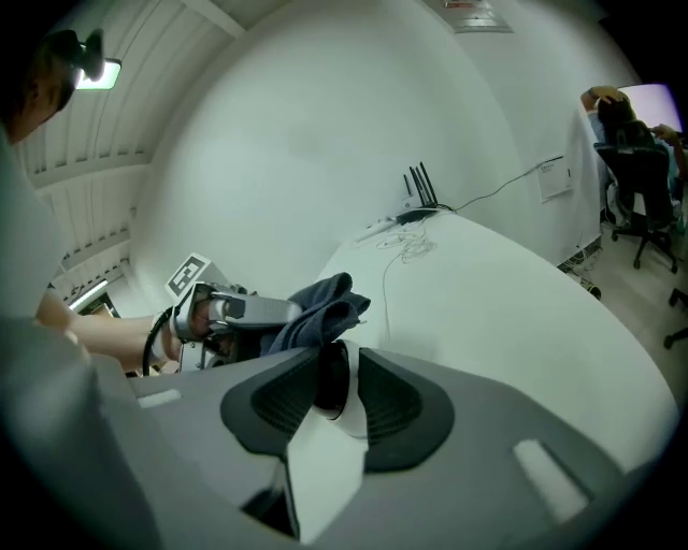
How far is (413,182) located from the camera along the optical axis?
817 millimetres

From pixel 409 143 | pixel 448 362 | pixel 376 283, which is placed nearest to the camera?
pixel 448 362

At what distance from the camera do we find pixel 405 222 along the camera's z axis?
69.8cm

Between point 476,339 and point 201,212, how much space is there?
1.89m

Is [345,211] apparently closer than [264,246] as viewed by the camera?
Yes

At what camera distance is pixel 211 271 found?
0.16m

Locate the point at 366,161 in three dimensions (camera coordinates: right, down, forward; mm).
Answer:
(141, -626, 829)

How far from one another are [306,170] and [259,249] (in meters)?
0.72

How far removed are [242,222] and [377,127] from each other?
116.4 centimetres

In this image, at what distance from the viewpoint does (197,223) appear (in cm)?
124.9

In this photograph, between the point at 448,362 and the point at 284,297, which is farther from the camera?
the point at 284,297

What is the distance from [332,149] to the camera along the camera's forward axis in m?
0.83

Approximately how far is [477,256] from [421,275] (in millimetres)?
124

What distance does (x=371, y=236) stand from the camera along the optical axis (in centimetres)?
84.0

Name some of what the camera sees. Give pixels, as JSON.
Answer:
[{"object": "cloth", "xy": [319, 306]}]

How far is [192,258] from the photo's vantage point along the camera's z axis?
15.9cm

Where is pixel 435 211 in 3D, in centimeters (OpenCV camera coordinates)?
(41.2, -25.9, 63.0)

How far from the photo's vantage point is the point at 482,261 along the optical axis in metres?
0.25
